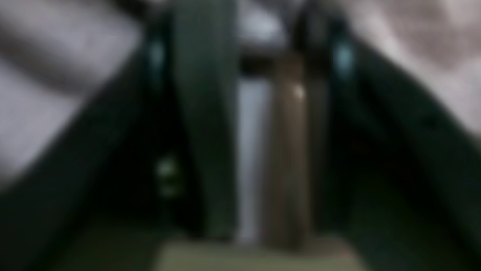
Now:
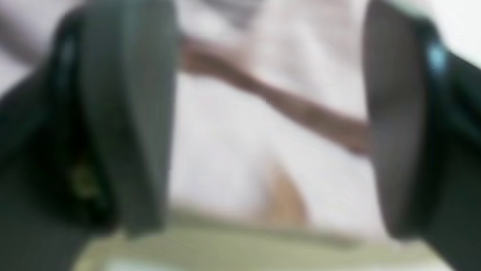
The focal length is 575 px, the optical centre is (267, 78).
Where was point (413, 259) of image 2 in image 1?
out of view
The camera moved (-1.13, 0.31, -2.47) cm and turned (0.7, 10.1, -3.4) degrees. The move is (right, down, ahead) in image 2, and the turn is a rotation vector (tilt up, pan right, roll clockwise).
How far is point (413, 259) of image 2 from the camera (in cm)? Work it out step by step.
In image 1: out of view, so can't triangulate
Depth ≈ 17.6 cm
